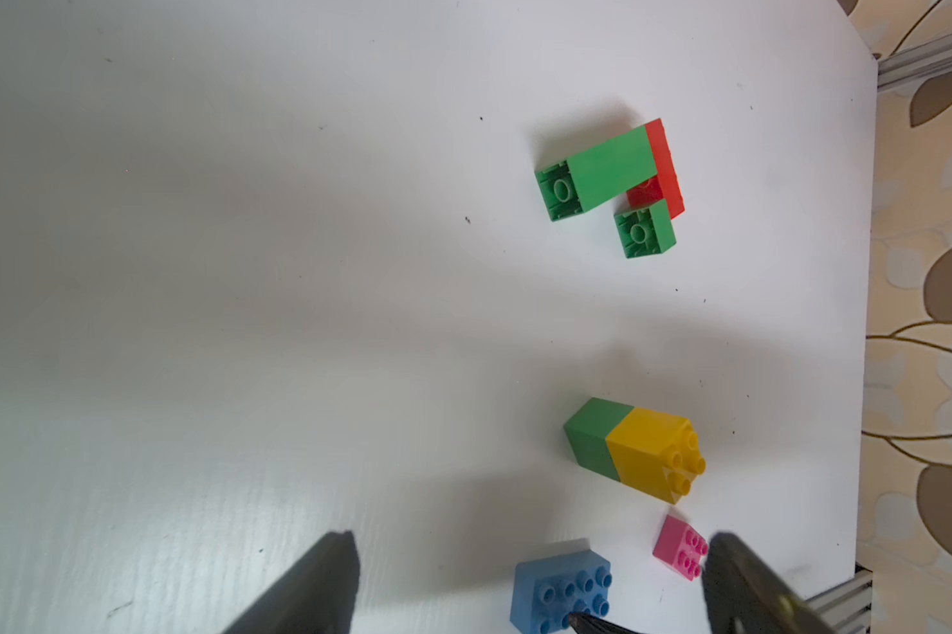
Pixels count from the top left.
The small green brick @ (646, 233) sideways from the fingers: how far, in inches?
It's 3 in right.
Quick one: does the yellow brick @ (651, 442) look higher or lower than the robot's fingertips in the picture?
In the picture, the yellow brick @ (651, 442) appears higher than the robot's fingertips.
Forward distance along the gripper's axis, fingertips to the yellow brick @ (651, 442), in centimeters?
Approx. 12 cm.
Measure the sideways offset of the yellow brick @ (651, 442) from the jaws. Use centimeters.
6 cm right, roughly.
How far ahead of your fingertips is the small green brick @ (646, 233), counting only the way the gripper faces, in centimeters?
About 22 cm.
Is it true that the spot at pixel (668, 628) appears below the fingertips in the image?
Yes.
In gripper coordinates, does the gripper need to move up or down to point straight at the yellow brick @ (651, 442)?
Shift down.
